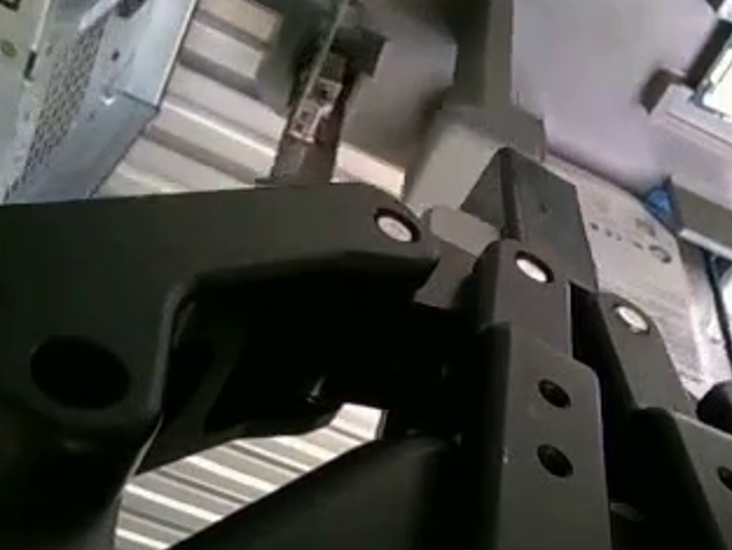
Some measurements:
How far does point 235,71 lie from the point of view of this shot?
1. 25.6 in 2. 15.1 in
2
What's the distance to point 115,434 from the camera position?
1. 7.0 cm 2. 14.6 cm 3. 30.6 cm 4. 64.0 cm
1
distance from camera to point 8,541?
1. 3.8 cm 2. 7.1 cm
2
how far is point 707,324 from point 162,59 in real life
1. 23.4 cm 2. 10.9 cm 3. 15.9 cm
1
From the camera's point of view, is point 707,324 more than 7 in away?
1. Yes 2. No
1
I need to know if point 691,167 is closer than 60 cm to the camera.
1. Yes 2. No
1
